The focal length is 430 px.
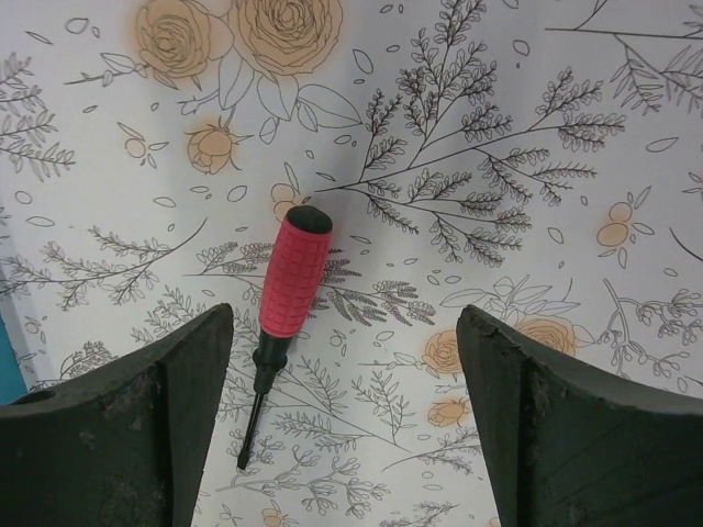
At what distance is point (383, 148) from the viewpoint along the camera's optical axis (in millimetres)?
168

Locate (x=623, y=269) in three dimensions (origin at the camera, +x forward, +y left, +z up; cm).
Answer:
(19.0, -12.2, -0.2)

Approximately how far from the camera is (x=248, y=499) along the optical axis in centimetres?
25.7

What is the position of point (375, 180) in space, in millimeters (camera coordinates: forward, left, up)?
(173, -10, 34)

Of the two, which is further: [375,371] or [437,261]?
[375,371]

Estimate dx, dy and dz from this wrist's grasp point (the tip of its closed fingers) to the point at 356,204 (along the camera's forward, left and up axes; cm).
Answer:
(2.8, -0.5, 4.2)

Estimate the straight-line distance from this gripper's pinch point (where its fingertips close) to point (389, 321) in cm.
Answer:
5.7

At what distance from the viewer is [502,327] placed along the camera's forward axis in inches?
4.68

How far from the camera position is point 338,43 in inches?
5.99

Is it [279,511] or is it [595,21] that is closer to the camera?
[595,21]

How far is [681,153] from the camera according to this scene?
6.61 inches

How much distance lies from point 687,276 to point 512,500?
0.154m

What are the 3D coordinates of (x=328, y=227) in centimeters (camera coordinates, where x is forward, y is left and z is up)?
(16.5, 0.8, 1.4)

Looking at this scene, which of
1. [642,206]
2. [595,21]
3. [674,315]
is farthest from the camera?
[674,315]

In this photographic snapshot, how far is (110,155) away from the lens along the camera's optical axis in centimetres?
17.0

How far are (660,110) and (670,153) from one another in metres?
0.018

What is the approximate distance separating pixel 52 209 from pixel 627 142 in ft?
0.773

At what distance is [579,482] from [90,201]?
0.629 ft

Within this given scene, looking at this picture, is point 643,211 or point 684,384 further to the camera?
point 684,384

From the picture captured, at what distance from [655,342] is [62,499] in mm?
238

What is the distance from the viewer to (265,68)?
0.156m

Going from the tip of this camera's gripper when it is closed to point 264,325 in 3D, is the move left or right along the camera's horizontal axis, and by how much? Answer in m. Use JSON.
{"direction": "left", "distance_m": 0.034}

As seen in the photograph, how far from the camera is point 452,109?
16.2 cm

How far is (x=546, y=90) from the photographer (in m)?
0.158

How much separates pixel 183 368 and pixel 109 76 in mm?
119

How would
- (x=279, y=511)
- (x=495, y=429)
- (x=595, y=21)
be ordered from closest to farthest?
(x=495, y=429)
(x=595, y=21)
(x=279, y=511)

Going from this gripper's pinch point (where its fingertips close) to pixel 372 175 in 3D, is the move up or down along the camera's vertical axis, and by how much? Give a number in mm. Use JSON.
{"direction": "up", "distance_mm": 54}
